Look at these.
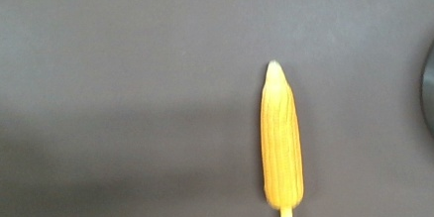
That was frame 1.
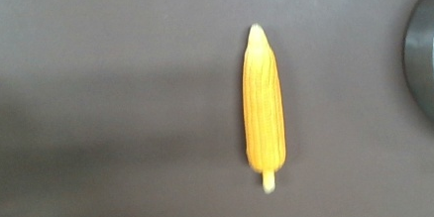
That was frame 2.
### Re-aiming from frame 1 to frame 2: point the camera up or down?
down

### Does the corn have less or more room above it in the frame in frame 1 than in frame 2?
more

